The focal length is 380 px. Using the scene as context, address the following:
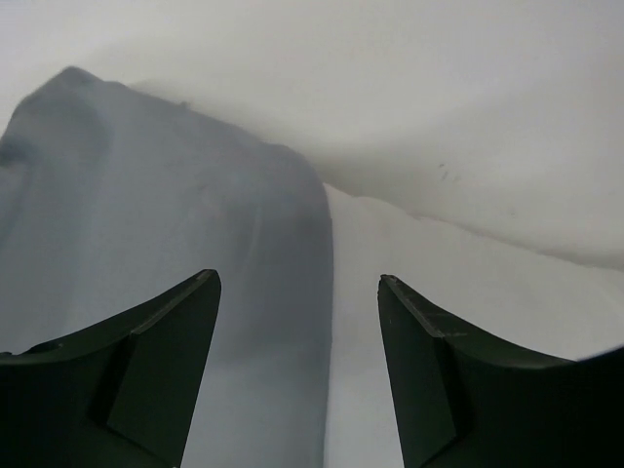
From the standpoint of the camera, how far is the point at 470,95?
0.396 meters

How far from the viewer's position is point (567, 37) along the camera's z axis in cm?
40.4

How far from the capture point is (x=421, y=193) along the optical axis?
1.292 ft

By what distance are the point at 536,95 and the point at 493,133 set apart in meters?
0.064

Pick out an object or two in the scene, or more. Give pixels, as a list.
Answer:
- grey pillowcase (147, 225)
- white pillow (391, 254)

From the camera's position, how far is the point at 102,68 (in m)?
0.362

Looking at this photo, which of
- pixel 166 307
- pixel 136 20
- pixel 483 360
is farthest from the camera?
pixel 136 20

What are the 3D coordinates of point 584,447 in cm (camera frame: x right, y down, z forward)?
(3.0, 2.3, 4.2)

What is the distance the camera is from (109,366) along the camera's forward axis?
0.070m

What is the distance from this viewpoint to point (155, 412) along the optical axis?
0.091 m

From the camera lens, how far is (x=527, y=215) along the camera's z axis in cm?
40.5

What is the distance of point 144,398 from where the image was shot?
85mm

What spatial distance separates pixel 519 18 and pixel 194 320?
0.457 meters

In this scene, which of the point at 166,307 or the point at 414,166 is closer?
the point at 166,307

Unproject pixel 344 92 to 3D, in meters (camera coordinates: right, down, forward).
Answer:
(0.033, -0.146, 0.383)

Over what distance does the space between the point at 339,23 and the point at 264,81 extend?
96 millimetres

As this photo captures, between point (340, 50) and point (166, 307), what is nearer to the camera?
point (166, 307)

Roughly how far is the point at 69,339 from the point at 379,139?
35.1 cm
